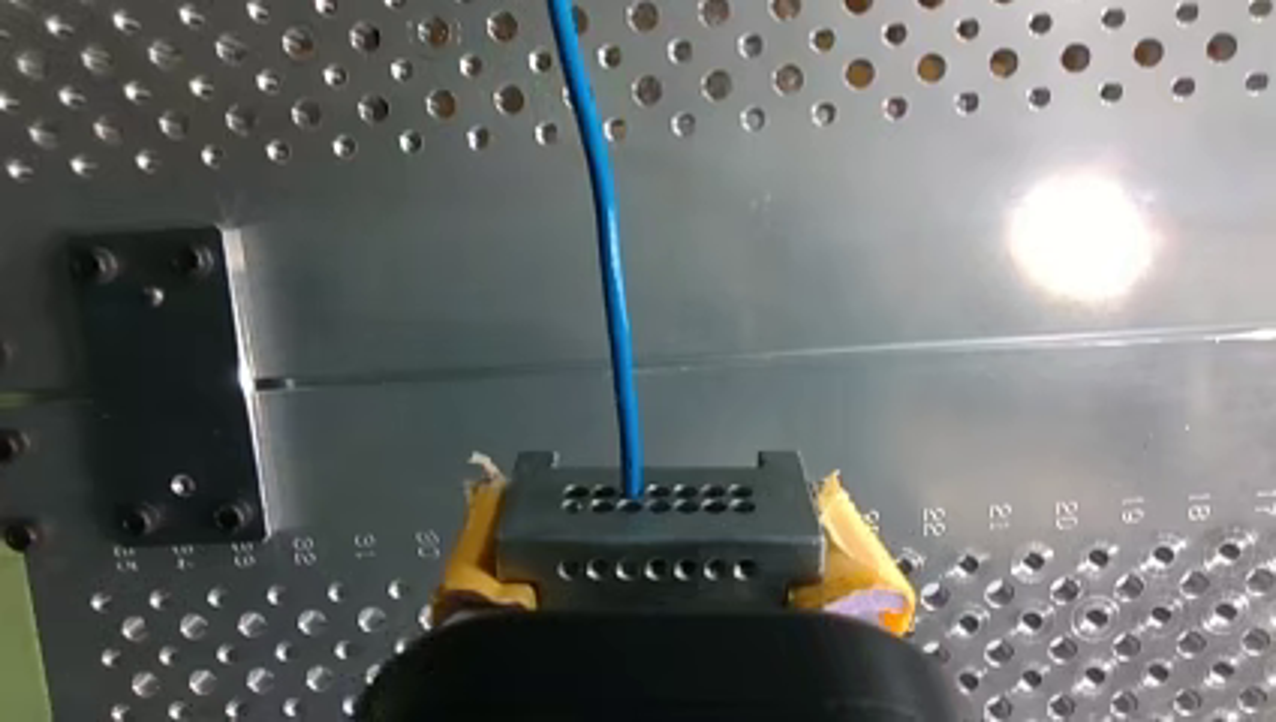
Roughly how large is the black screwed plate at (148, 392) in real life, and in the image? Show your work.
Physical size: about 9.6 cm
Opposite edges: (146, 233), (180, 541)
Size in the image = sqrt((180 - 146)^2 + (541 - 233)^2) = 310 px
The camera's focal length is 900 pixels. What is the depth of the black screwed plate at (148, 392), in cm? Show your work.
Depth = focal length * physical size / size in the image = 900 * 9.6 / 310 = 27.9 cm
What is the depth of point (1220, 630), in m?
0.285
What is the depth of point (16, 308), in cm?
28.2
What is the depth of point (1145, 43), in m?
0.253
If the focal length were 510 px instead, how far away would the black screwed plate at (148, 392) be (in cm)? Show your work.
Depth = focal length * physical size / size in the image = 510 * 9.6 / 310 = 15.8 cm
